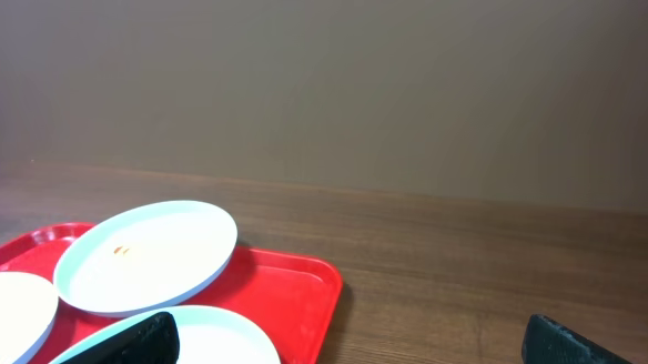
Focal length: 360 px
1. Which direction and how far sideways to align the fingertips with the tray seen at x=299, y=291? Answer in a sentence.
To line the gripper up with the tray seen at x=299, y=291, it needs to move 2.2 in left.
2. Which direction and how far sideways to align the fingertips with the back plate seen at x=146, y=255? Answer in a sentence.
To line the gripper up with the back plate seen at x=146, y=255, it needs to move 9.5 in left.
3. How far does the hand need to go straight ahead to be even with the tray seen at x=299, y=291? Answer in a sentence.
Looking down the gripper's axis, the fingertips are behind the tray seen at x=299, y=291 by 9.2 in.
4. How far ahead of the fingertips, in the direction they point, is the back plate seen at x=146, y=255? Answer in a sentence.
The fingertips would come level with the back plate seen at x=146, y=255 after a forward move of 11.0 in.
